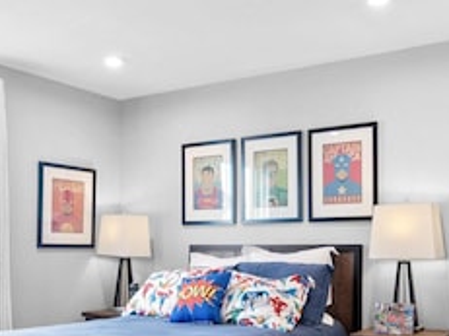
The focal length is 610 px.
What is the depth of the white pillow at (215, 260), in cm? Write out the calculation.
Edges: (189, 260), (242, 260)
Physical size ≈ 39.1 cm
Size in pixels = 242 − 189 = 53 px
Distance from the camera = focal length × physical size ÷ size in pixels = 610 × 39.1 ÷ 53 = 450.0 cm
